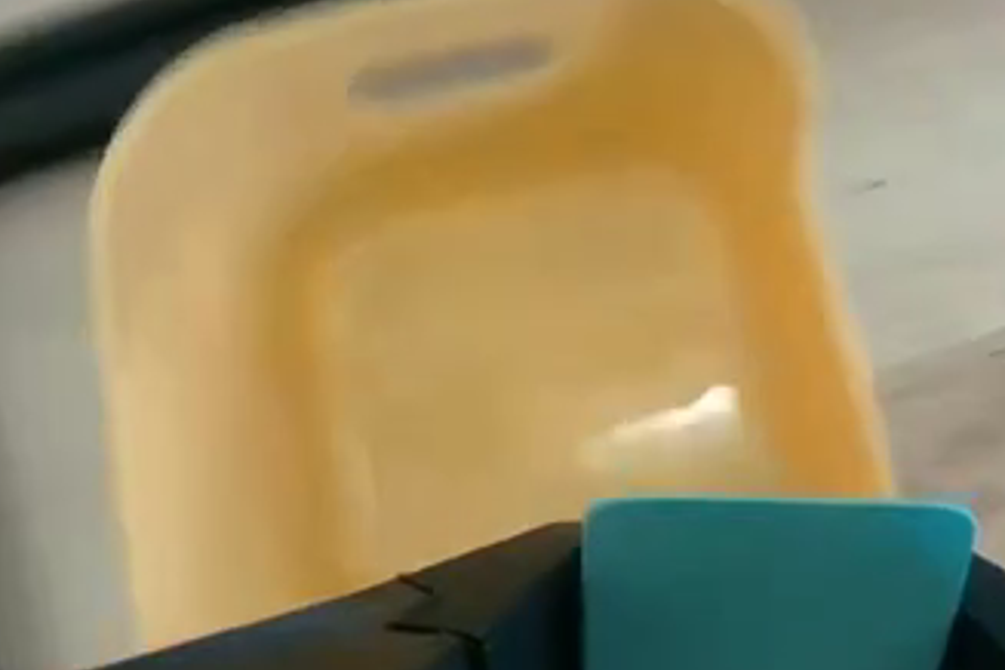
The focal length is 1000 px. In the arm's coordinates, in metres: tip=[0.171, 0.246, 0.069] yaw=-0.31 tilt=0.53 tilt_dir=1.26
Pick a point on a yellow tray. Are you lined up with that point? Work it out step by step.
Yellow tray: at (465, 305)
Spot straight below the gripper: (729, 572)
Offset right in the picture ≈ -0.043 m
Offset up in the picture ≈ 0.051 m
Picture right, in the arm's axes = (cos(yaw), sin(yaw)) = (cos(-0.31), sin(-0.31)) = (0.952, -0.305)
Picture up, in the arm's axes = (-sin(yaw), cos(yaw)) = (0.305, 0.952)
Move = offset right × picture right + offset up × picture up = -0.043 × (0.952, -0.305) + 0.051 × (0.305, 0.952) = (-0.025, 0.062) m
Goal = tip + move = (0.171, 0.246) + (-0.025, 0.062) = (0.146, 0.308) m
Distance to move = √((-0.025)² + 0.062²) = 0.067 m
Lined up (within 0.02 m)? 0.067 ≥ 0.02, so no
